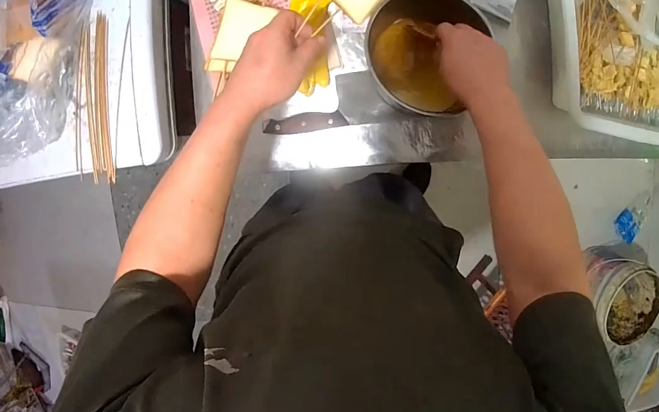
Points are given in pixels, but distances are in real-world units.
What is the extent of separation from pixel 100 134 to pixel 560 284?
70.8cm

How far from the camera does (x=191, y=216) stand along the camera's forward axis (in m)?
0.347

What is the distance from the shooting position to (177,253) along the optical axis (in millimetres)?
334

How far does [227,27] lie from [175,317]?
422mm

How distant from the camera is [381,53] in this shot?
1.830 feet

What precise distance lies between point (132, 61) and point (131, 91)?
53 mm

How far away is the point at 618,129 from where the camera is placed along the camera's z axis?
1.458 feet

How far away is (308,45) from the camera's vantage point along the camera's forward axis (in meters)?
0.384

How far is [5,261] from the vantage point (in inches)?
60.93

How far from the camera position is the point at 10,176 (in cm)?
60.9

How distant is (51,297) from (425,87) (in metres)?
2.091

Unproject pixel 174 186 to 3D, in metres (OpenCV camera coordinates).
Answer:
(-0.147, -0.019, 0.347)

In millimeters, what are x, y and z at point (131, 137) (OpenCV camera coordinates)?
(-334, -118, 586)

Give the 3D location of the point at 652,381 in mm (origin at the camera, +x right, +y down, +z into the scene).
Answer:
(1741, 906, 1345)

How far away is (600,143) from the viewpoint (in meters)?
0.545

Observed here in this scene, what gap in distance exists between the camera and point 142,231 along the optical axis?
0.331 metres
